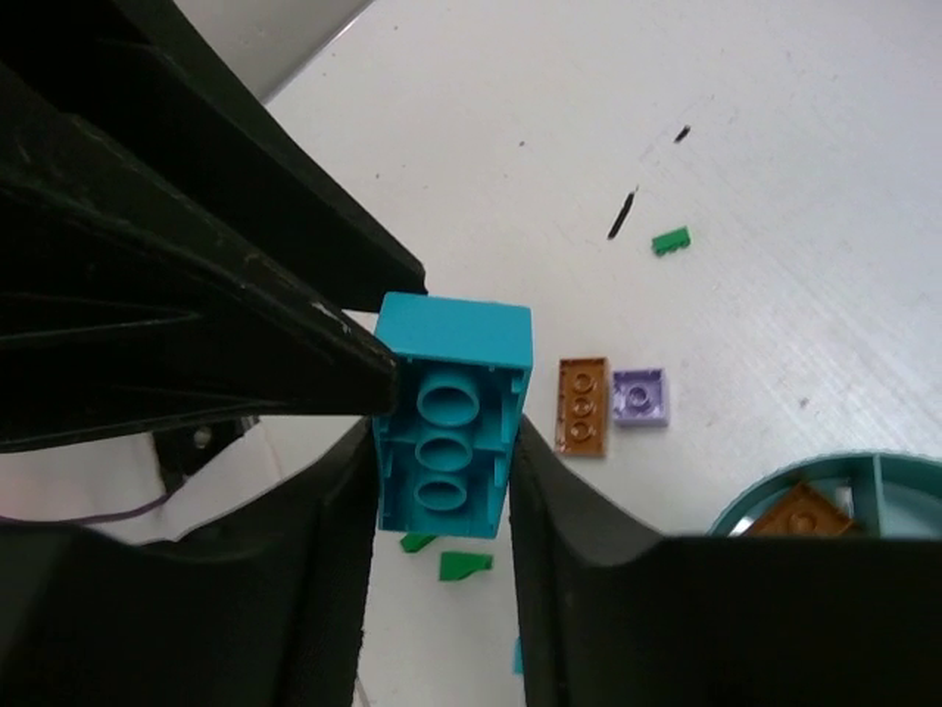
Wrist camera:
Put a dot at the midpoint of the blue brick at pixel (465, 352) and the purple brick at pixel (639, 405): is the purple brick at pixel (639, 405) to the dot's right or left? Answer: Right.
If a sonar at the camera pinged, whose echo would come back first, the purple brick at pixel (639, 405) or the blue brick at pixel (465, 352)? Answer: The blue brick.
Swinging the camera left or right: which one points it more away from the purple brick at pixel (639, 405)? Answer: Left.
